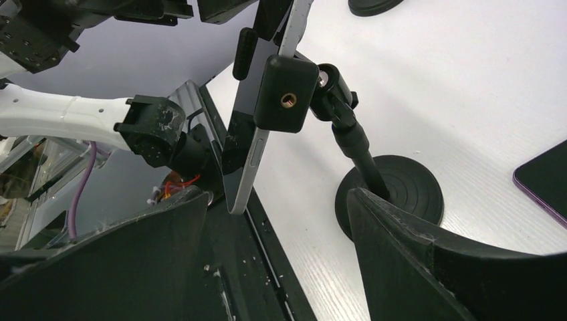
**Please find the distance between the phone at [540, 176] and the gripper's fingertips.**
0.26 metres

